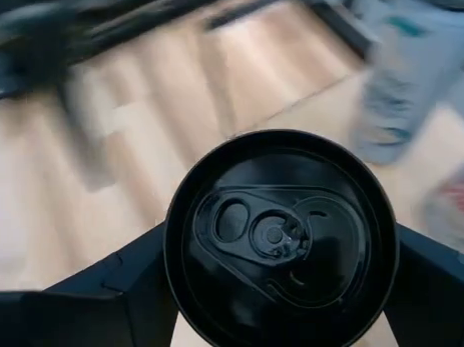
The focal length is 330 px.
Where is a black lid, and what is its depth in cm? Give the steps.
Location: (282, 250)
Opposite edges: (165, 239), (395, 237)
Apparent size = √((395 - 165)² + (239 - 237)²) = 230 px
Real size ≈ 5.4 cm
Distance from the camera = focal length · real size / apparent size = 330 · 5.4 / 230 = 7.7 cm
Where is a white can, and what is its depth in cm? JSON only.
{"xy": [437, 21], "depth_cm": 16.7}
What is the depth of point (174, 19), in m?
0.465
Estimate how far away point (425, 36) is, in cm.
17.6
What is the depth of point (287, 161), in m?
0.085
